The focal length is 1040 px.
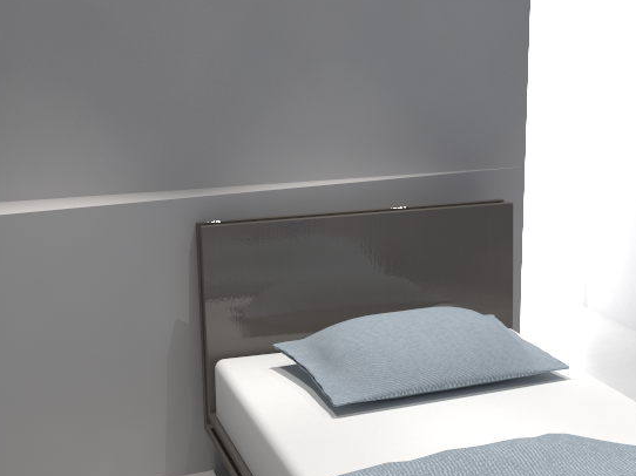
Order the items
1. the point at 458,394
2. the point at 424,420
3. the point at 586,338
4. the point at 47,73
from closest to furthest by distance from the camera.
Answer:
the point at 424,420 < the point at 458,394 < the point at 47,73 < the point at 586,338

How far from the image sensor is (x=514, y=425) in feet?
8.67

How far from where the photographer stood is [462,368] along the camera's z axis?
9.29 feet

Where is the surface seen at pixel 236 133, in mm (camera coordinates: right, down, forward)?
(-259, -333, 3285)

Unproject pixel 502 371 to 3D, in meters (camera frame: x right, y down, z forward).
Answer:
(0.50, 0.36, 2.87)

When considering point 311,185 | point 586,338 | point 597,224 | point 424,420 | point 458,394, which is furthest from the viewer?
point 597,224

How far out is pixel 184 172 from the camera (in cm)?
326

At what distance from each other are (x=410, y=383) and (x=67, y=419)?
1069mm

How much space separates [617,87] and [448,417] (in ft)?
8.36

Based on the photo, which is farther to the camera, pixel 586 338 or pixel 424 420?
pixel 586 338

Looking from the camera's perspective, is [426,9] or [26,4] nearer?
[26,4]

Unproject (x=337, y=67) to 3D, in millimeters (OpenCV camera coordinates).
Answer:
(61, -549, 3348)

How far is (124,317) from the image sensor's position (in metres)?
3.12

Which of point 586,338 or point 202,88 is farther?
point 586,338

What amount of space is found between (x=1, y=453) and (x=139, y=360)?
487mm

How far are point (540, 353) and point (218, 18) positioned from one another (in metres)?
1.39

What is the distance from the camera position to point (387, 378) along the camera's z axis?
2.76 metres

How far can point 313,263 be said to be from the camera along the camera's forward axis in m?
3.22

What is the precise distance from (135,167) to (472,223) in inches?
42.7

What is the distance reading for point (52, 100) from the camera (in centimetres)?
308

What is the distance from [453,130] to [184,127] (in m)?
0.92

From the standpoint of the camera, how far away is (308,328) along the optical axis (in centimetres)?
325

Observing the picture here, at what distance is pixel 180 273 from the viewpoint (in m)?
3.17
